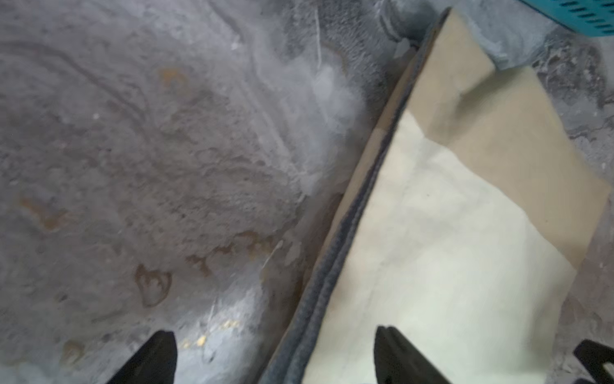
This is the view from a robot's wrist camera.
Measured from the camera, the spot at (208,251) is 11cm away.
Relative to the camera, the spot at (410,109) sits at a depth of 12cm.
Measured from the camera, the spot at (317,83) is 12cm away.
